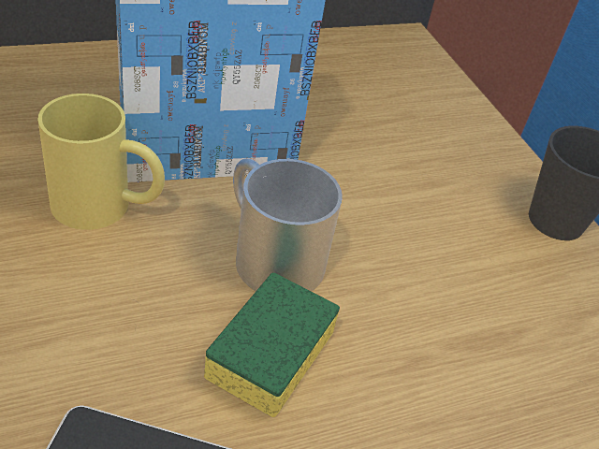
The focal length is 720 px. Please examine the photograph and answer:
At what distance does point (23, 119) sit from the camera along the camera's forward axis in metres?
0.724

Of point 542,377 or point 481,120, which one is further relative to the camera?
point 481,120

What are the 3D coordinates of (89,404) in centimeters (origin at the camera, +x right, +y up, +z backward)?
(-14.7, -12.6, -50.7)

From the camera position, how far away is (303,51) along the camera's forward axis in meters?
0.623

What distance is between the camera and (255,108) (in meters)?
0.652

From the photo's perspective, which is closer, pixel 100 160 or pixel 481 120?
pixel 100 160

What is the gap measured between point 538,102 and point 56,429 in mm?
972

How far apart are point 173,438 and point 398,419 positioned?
16.4 cm

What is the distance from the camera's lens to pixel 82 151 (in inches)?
22.36

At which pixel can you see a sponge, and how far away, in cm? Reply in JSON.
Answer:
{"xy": [270, 343], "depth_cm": 52.5}

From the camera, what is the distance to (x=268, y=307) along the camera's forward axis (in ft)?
1.801

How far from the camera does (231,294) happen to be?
597 mm

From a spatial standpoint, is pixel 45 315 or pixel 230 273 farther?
pixel 230 273

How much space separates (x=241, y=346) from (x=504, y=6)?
2.794m

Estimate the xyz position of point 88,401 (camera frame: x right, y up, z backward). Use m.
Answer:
(-0.148, -0.125, -0.509)

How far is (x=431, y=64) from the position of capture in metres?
0.911

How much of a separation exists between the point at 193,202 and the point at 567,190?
342 millimetres

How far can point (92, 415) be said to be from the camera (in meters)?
0.493

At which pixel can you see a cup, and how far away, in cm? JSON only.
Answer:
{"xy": [567, 186], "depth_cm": 65.3}
